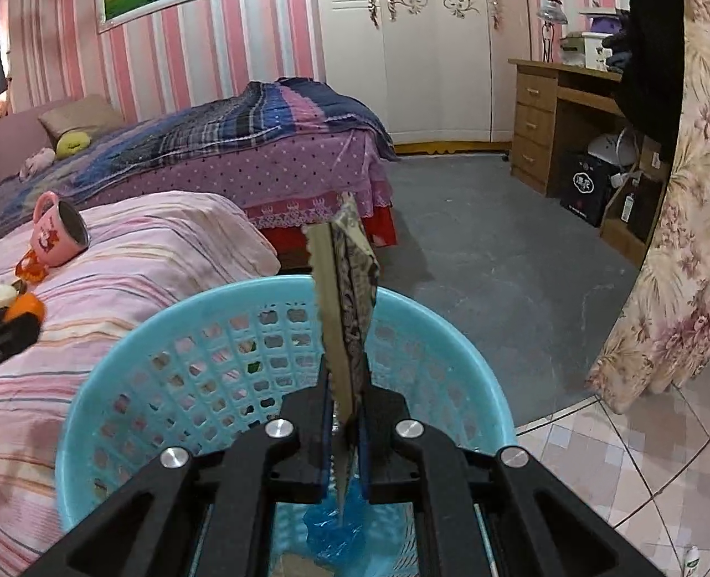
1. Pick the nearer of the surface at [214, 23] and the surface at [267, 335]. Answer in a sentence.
That would be the surface at [267, 335].
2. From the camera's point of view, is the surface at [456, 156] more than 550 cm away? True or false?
False
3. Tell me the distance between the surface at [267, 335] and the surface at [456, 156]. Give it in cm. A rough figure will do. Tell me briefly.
Looks like 232 cm.
